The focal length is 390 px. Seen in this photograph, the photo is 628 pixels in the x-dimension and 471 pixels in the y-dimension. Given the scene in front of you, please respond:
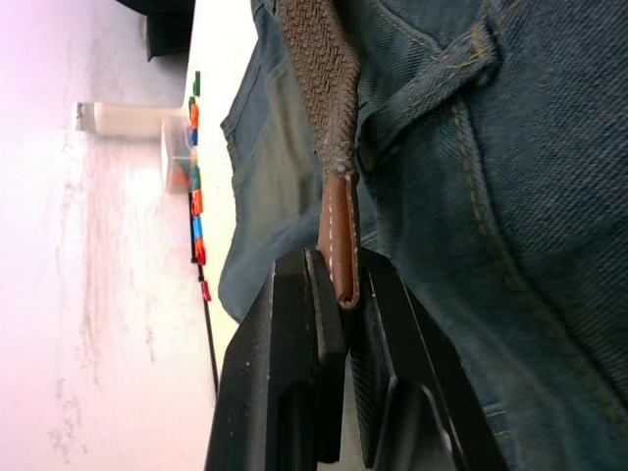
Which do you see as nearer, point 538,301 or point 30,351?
point 538,301

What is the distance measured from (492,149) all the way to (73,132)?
87.2 centimetres

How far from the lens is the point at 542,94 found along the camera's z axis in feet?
0.29

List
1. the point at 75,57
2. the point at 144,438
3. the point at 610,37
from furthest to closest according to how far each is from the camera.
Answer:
1. the point at 75,57
2. the point at 144,438
3. the point at 610,37

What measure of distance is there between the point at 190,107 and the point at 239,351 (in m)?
0.73

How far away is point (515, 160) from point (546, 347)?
4.9 centimetres

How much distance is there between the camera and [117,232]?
2.309 feet

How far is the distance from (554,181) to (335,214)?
53mm

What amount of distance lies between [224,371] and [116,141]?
848 mm

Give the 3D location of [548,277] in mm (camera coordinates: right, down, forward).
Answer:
(58, 10, 92)

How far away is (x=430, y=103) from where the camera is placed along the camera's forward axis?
0.11 meters

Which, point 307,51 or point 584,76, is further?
point 307,51

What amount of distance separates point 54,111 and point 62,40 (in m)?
0.21

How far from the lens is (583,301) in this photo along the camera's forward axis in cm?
8.7

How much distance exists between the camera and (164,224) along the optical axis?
2.402 ft

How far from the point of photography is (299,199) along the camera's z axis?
10.91 inches

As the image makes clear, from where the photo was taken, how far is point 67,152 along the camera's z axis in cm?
74.8

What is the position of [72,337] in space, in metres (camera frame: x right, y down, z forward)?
(-0.377, 0.161, 0.600)

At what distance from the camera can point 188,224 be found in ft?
2.44

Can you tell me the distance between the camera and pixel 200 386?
0.61m

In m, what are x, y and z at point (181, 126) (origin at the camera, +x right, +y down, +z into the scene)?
(-0.249, -0.210, 0.735)

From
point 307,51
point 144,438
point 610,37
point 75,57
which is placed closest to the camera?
point 610,37
